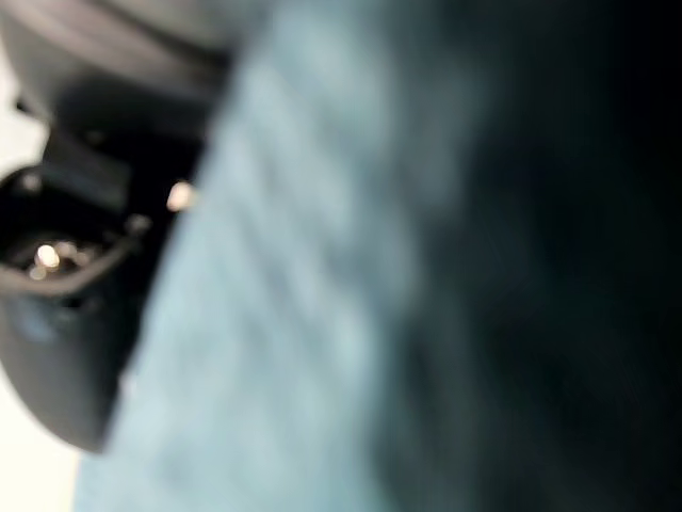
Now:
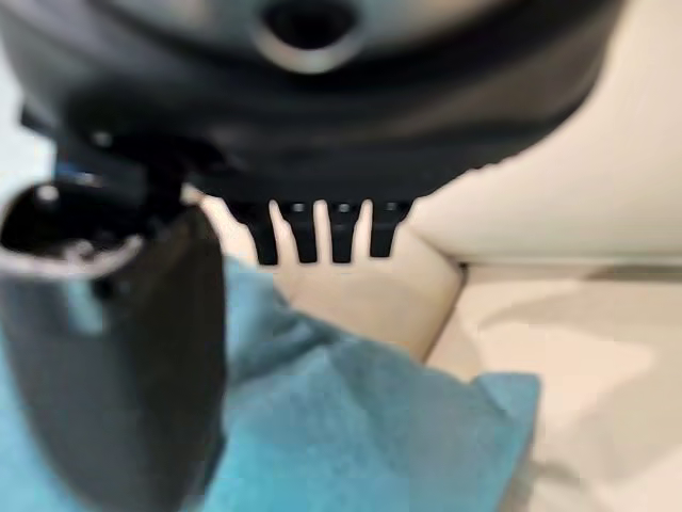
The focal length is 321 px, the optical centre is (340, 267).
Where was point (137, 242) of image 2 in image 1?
on the gripper
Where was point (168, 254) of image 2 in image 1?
on the gripper
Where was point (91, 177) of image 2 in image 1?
moved
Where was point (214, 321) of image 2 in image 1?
on the gripper
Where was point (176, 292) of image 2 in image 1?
on the gripper
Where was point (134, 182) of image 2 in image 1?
on the gripper
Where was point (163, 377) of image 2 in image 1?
on the gripper
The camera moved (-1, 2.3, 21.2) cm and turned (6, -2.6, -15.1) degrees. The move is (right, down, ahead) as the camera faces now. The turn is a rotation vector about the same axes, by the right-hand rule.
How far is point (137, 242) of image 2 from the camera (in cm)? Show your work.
In image 1: it moves with the camera, so can't triangulate
Estimated depth ≈ 5.7 cm
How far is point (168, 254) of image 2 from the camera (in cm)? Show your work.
In image 1: it moves with the camera, so can't triangulate
Estimated depth ≈ 6.0 cm
